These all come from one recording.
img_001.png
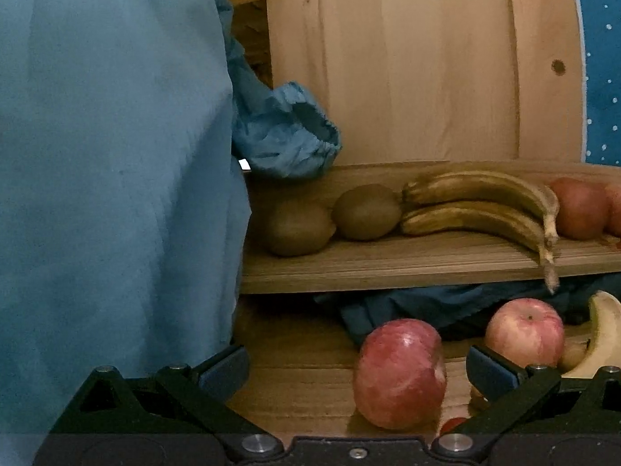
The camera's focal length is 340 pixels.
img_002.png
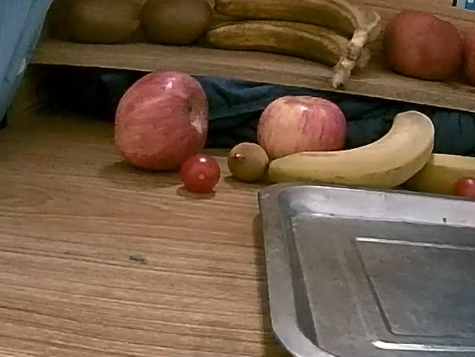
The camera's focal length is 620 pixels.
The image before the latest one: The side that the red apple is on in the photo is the right.
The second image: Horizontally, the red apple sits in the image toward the left.
